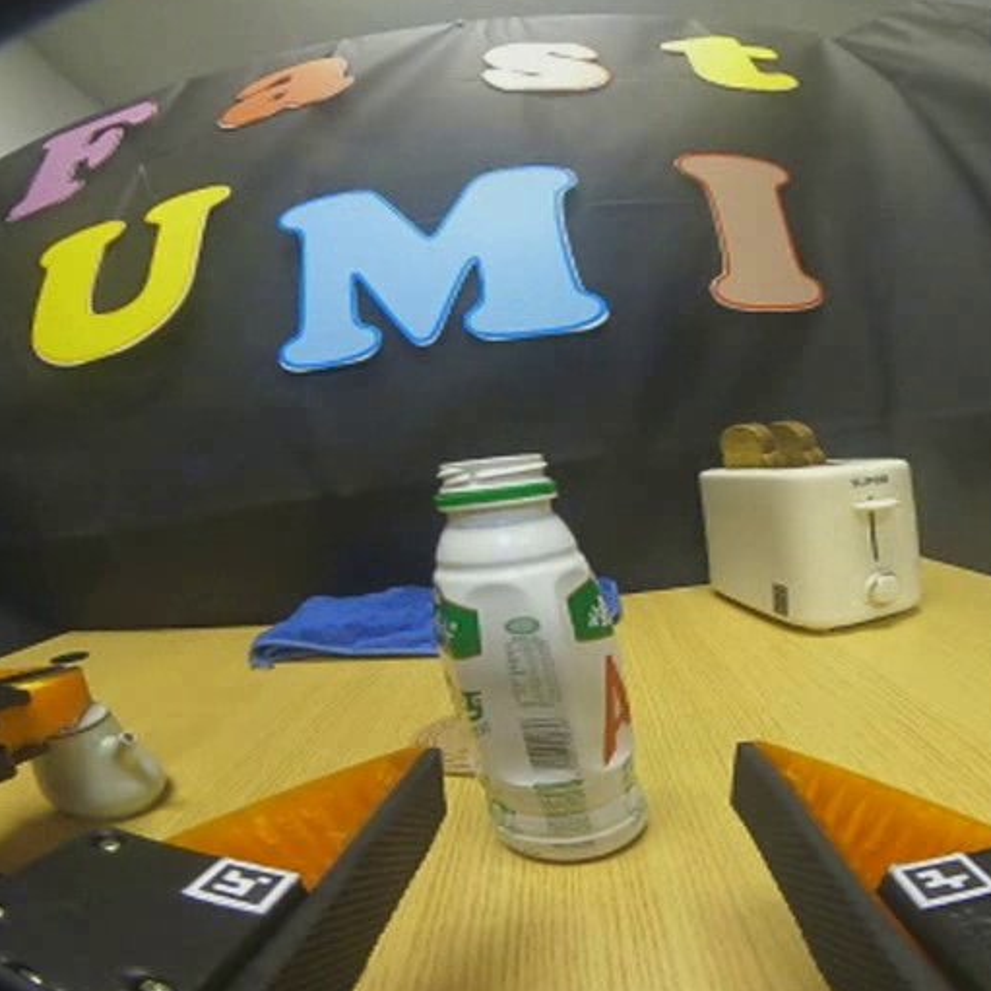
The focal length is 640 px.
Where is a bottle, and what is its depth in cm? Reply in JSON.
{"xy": [530, 648], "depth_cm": 19.0}
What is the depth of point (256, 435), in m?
0.645
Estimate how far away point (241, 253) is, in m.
0.598
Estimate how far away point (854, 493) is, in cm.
43.3
